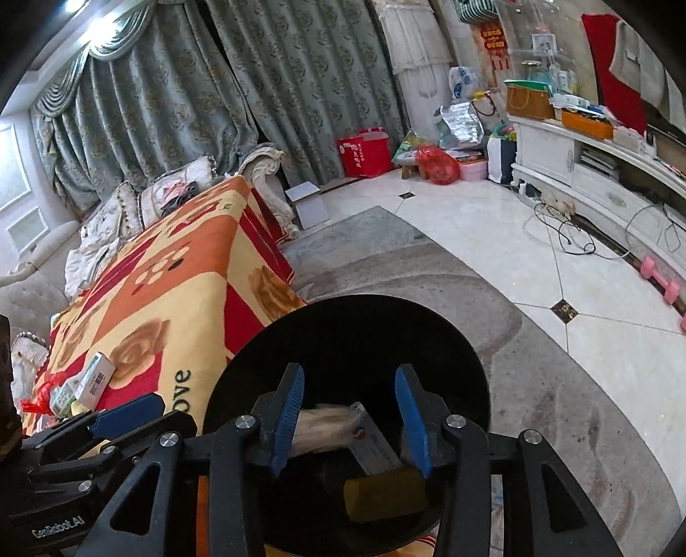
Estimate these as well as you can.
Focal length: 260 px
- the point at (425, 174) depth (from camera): 61.5 in.
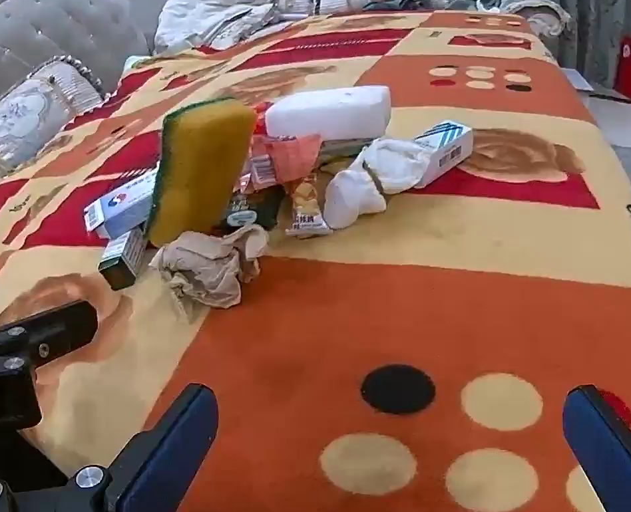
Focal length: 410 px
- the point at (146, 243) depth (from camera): 12.9 in.
